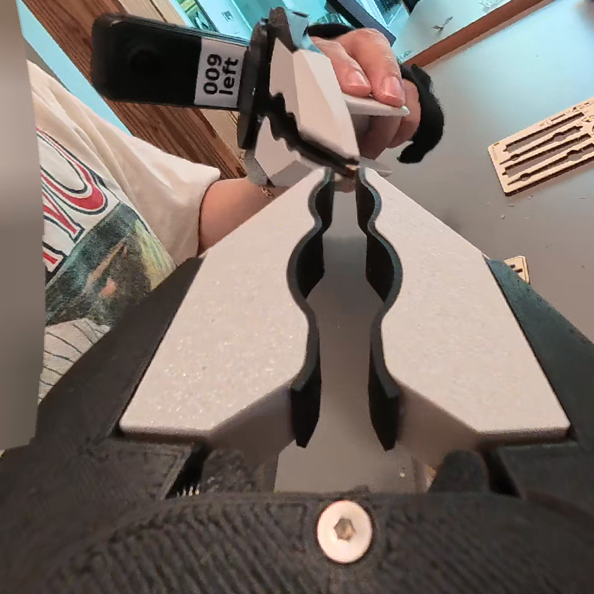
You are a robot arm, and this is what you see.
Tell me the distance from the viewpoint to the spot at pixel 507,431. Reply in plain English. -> The spot at pixel 507,431 lies at roughly 6.5 cm from the camera.
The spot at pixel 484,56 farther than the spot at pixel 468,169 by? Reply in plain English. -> The depth of the spot at pixel 484,56 exceeds that of the spot at pixel 468,169 by 21.3 cm.
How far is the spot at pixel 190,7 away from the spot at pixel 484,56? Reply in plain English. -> The spot at pixel 190,7 and the spot at pixel 484,56 are 463.7 cm apart.
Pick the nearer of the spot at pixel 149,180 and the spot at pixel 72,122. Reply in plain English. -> Of the spot at pixel 149,180 and the spot at pixel 72,122, nearest the camera position is the spot at pixel 72,122.
